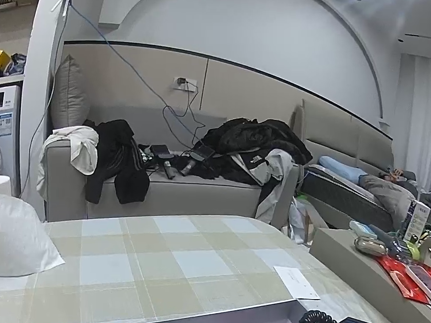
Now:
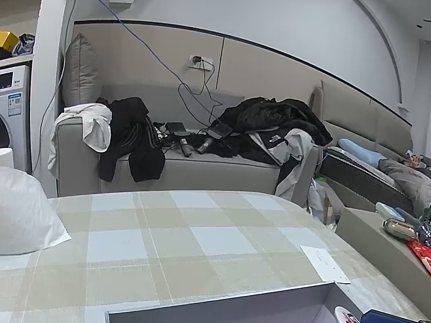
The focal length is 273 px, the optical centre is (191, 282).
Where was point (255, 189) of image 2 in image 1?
[234, 212]
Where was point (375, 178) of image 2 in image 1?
[355, 194]
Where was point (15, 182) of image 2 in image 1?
[13, 209]
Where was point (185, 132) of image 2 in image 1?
[168, 154]
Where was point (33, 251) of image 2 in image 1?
[30, 274]
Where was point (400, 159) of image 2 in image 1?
[381, 173]
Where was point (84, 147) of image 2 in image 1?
[71, 169]
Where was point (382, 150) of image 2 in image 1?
[363, 165]
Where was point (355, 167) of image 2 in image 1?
[335, 184]
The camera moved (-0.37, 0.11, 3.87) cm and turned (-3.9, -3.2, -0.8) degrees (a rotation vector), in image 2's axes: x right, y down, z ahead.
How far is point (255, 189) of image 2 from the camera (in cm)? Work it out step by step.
Match in image 1: (234, 212)
Lens distortion: too large to triangulate
Depth by eye ≈ 130.7 cm
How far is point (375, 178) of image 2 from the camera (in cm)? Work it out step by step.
Match in image 1: (355, 194)
Lens distortion: too large to triangulate
Depth by eye ≈ 141.8 cm
